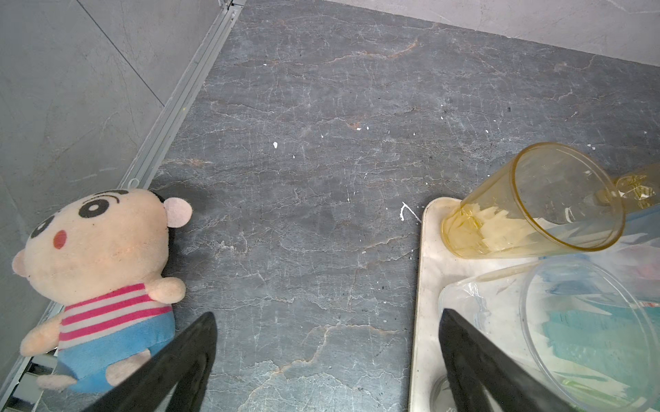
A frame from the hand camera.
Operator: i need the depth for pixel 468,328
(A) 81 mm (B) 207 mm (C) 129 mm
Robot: (A)
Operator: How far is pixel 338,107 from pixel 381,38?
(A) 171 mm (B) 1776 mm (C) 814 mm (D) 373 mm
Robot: (A)
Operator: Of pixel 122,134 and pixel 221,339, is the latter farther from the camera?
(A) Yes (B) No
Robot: (B)
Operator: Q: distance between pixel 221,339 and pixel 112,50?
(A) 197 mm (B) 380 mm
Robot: (B)
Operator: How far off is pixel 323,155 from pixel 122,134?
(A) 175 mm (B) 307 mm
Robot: (B)
